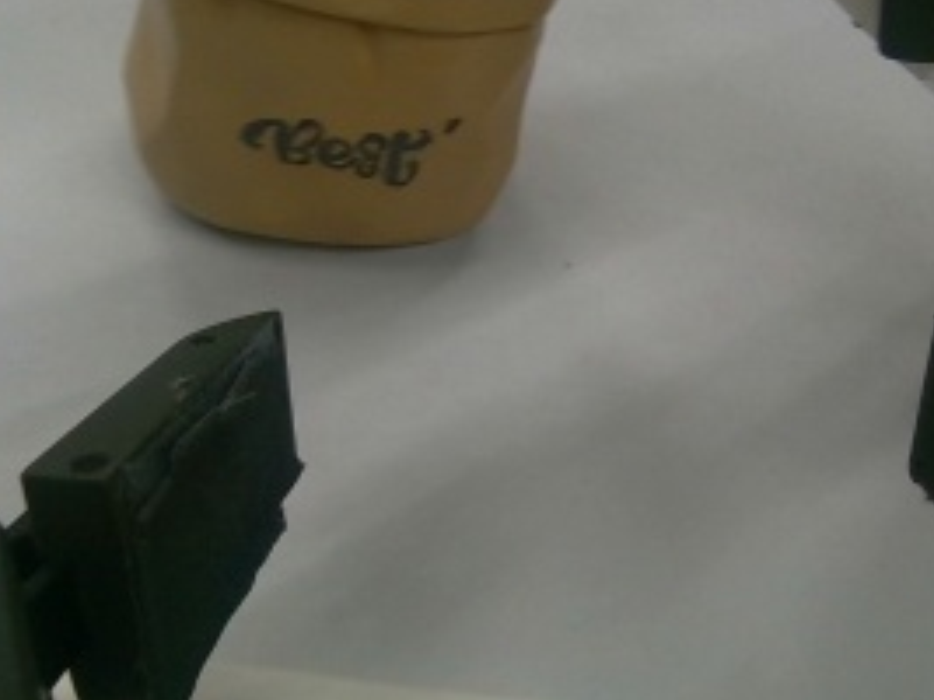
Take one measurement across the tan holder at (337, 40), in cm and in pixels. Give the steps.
Physical size ≈ 8.0 cm
Edge pixels: (127, 82), (526, 82)
Apparent size = 526 - 127 = 399 px
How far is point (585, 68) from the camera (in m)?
0.237
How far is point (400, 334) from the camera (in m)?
0.163
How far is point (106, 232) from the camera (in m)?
0.158
